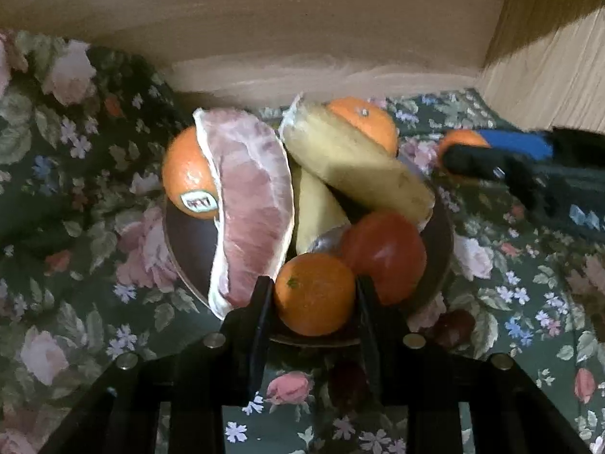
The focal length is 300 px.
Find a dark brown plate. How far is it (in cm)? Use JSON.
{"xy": [190, 238], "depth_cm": 15.9}
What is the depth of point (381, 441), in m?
0.11
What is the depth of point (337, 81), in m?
0.31
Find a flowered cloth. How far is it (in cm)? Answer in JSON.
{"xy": [91, 110], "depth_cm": 15.0}
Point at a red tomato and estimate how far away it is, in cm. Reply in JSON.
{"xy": [383, 247], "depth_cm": 13.5}
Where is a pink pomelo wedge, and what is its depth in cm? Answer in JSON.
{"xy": [244, 151], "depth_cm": 14.0}
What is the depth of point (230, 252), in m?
0.12
